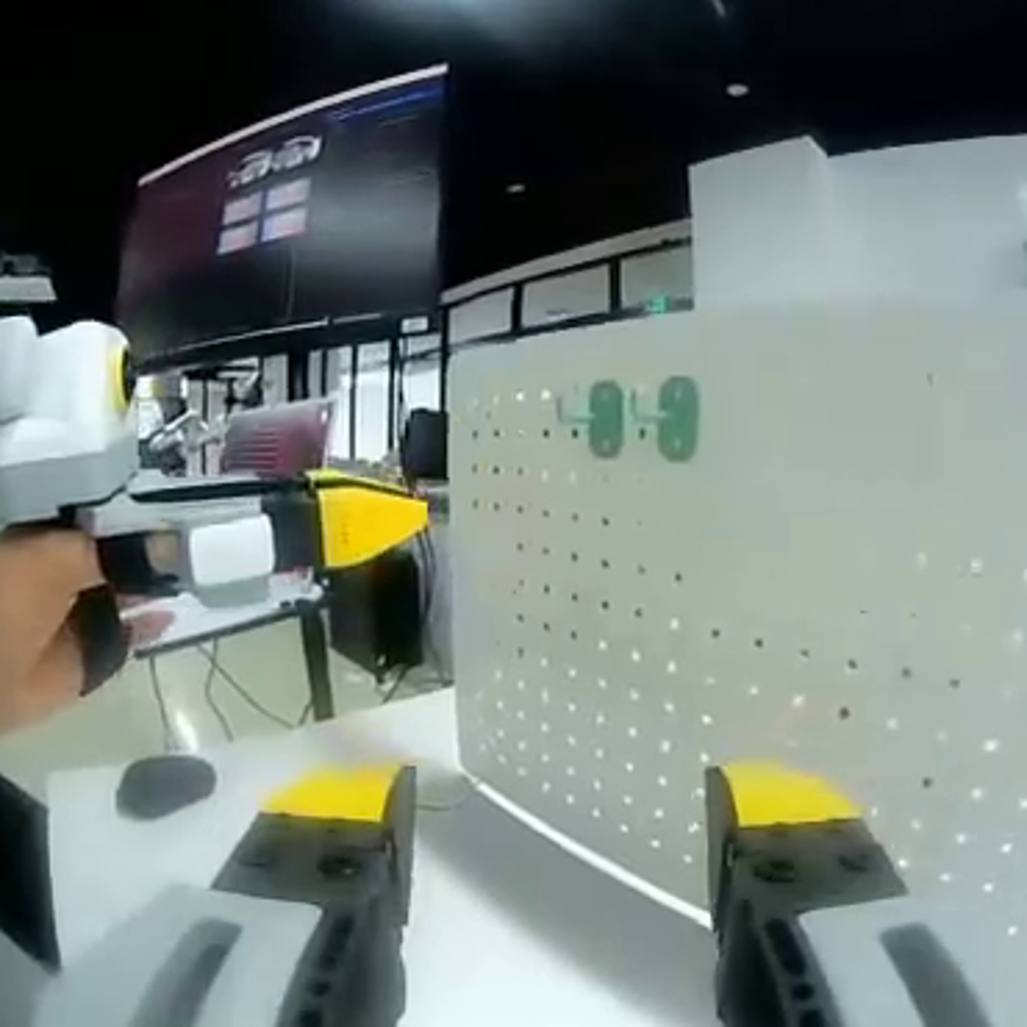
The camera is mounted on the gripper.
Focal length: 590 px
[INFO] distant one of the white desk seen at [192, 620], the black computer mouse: the white desk
